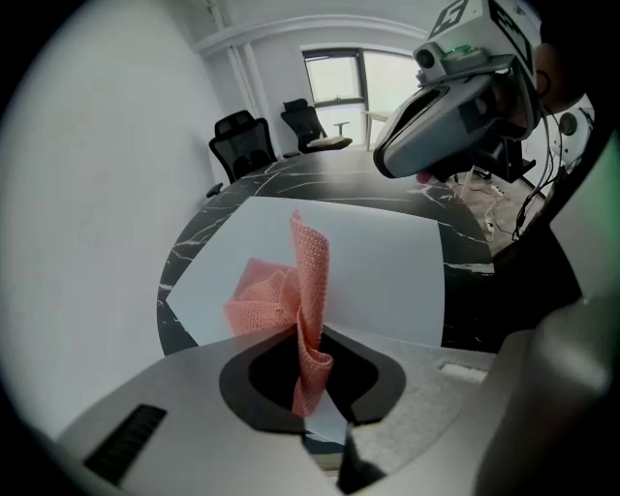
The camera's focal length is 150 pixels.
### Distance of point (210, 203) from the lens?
47.1 centimeters

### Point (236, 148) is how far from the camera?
102.9 centimeters

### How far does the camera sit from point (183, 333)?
18.1 centimeters

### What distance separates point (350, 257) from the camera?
15.1 centimeters

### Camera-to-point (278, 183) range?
43.1 centimeters

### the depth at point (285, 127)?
173.1 centimeters

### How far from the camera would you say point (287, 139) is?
184.9 centimeters

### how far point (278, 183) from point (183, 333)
44.6 centimeters

